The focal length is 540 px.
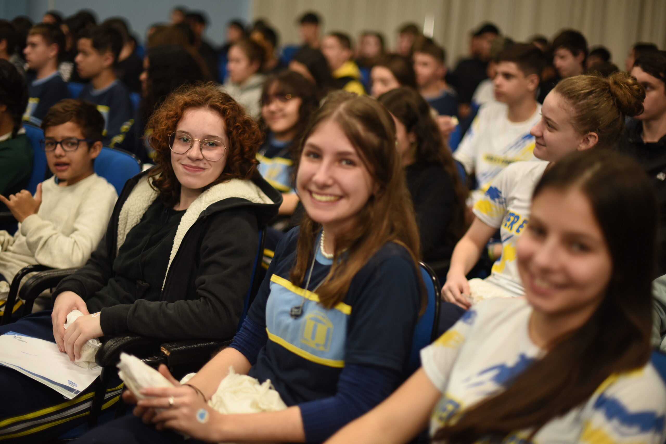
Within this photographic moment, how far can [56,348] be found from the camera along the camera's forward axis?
1671 millimetres

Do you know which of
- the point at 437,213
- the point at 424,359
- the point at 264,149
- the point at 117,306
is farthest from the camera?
the point at 264,149

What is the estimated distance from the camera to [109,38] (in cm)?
411

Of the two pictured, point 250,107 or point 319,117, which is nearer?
point 319,117

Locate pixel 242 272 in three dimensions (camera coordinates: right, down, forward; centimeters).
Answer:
(-27, 15, 163)

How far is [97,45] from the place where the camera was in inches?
158

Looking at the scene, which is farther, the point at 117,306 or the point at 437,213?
the point at 437,213

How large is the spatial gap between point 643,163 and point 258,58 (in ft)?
12.6

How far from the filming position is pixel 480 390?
38.8 inches

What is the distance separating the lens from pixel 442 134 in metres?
2.71

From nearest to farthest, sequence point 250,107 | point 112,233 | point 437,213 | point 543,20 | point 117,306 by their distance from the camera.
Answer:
point 117,306, point 112,233, point 437,213, point 250,107, point 543,20

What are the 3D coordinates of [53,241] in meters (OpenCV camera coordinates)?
(-1.05, 0.07, 2.04)

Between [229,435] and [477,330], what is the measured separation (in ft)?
1.80

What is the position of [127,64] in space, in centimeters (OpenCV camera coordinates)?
(-194, -148, 512)

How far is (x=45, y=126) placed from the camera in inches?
92.1

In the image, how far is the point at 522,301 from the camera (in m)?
1.08

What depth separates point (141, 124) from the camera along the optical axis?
354 cm

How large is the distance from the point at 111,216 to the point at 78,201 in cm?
37

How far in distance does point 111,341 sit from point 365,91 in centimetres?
453

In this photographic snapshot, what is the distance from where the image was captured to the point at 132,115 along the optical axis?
3.84 m

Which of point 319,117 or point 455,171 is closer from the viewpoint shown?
point 319,117

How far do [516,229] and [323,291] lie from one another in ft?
3.19

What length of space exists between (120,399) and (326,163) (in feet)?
2.84
